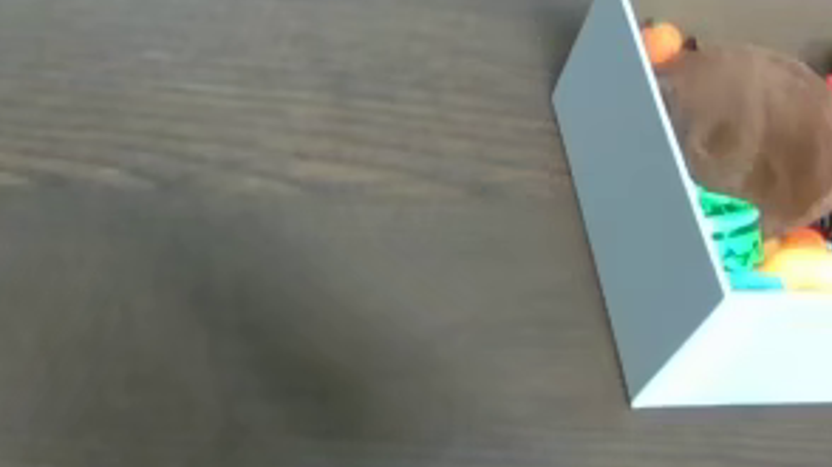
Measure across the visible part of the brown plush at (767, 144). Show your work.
Real size ≈ 8.6 cm
Edge pixels: (731, 47), (798, 225)
Size in the image = √((798 - 731)² + (225 - 47)²) = 190 px
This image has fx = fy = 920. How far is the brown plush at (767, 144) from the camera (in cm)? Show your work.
Depth = focal length · real size / size in the image = 920 · 8.6 / 190 = 41.6 cm
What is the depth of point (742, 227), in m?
0.395
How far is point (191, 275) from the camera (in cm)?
43.8
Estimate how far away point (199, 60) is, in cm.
51.5
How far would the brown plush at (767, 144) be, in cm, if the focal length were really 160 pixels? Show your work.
Depth = focal length · real size / size in the image = 160 · 8.6 / 190 = 7.2 cm
